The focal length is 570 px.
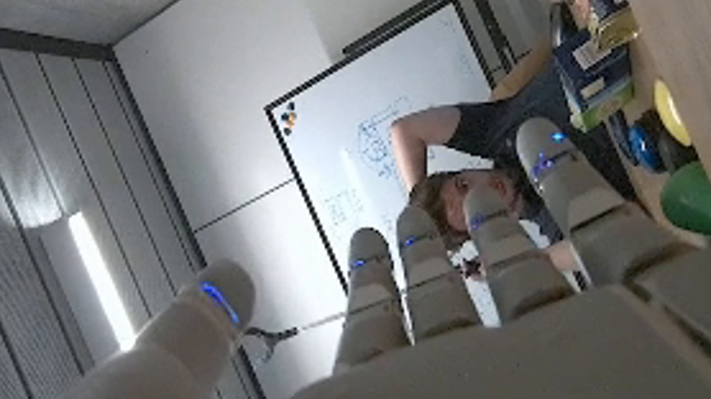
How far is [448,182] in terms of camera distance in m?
1.476

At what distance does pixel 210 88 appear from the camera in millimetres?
2456

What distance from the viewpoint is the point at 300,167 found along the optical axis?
214.3cm

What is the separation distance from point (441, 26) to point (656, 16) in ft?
5.188

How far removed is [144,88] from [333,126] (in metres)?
1.006

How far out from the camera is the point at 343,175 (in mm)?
2101

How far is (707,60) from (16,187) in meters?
1.924

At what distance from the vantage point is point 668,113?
23.28 inches

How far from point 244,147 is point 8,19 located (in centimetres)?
97.6

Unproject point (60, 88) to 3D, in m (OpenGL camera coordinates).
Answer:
(-1.144, 0.396, -2.126)

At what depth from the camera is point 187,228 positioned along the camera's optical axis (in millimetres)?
2527

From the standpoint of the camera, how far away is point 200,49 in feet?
8.027

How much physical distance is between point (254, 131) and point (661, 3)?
2.137m

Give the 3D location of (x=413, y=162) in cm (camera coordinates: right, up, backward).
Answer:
(15.8, 9.7, -159.8)

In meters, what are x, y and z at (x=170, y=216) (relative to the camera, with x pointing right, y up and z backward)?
(-0.814, -0.065, -2.437)

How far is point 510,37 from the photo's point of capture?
2.077 metres

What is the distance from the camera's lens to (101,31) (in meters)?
2.362
